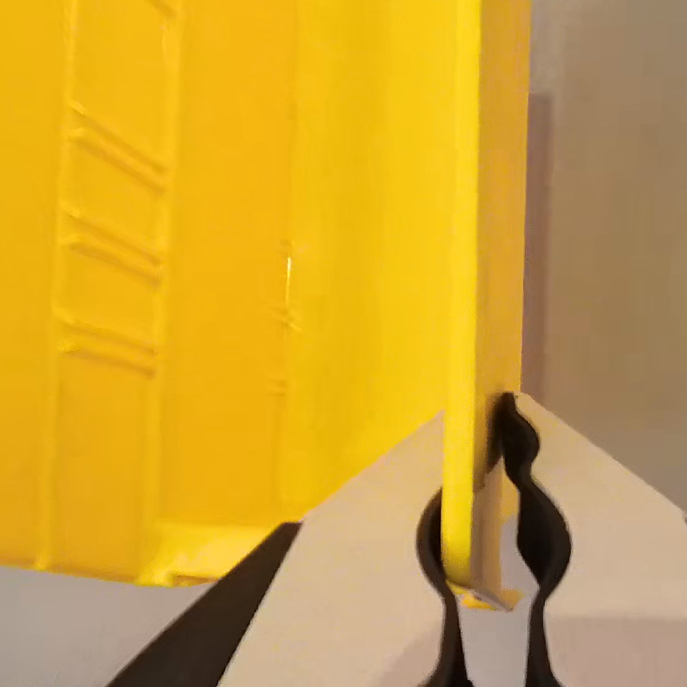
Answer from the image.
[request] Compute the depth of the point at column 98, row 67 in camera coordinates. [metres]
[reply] Somewhere near 0.196 metres.
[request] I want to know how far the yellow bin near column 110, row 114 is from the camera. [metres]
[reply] Estimated at 0.197 metres.
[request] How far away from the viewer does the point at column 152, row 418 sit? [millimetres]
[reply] Estimated at 190 millimetres.
